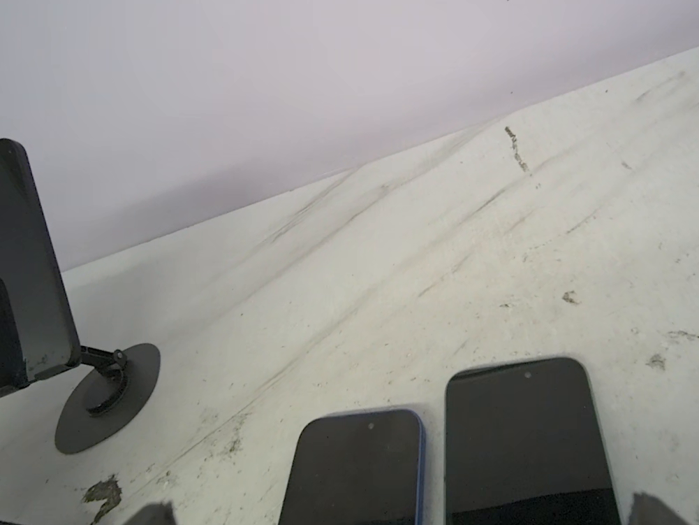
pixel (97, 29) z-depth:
44.0 centimetres
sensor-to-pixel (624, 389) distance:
21.3 centimetres
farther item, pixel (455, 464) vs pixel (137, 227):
pixel (137, 227)
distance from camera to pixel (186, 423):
32.1 centimetres
